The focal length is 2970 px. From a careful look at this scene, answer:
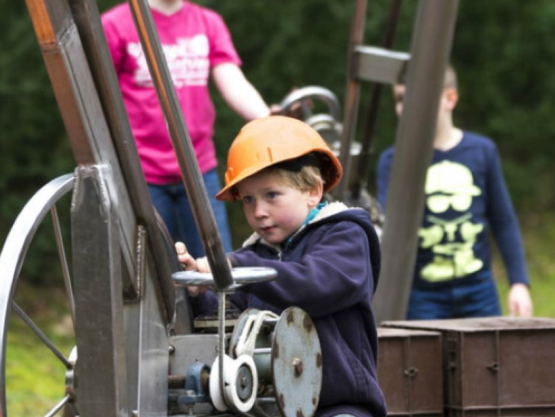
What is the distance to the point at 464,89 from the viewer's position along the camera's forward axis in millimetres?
27371

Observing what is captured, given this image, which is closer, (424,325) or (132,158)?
(132,158)

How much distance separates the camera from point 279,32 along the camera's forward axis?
79.8ft

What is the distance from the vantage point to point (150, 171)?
11.1 metres

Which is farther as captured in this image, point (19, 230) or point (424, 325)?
point (424, 325)

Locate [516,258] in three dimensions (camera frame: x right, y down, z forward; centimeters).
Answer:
(103, 21, 1283)

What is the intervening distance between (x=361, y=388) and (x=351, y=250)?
353 millimetres

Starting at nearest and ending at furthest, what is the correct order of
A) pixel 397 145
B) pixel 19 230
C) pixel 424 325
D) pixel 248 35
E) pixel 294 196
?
pixel 19 230, pixel 294 196, pixel 424 325, pixel 397 145, pixel 248 35

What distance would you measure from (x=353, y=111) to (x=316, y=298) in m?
5.23

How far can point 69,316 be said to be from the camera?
2213 cm

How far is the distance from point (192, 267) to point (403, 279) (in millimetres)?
4468

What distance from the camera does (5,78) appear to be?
2149 cm

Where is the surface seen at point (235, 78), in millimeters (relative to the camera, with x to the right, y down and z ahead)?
(-166, -513, 11762)

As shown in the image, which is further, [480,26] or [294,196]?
[480,26]

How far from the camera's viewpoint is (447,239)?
41.9 ft

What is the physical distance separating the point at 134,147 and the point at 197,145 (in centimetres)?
467

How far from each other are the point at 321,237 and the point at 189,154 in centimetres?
97

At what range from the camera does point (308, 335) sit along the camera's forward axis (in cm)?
724

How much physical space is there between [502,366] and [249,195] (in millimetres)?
1904

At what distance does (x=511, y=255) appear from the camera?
12847 millimetres

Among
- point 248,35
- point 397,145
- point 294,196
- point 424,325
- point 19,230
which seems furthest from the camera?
point 248,35

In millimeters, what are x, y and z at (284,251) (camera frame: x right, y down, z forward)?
(20, 114, 7911)

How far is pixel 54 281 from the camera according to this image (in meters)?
22.6
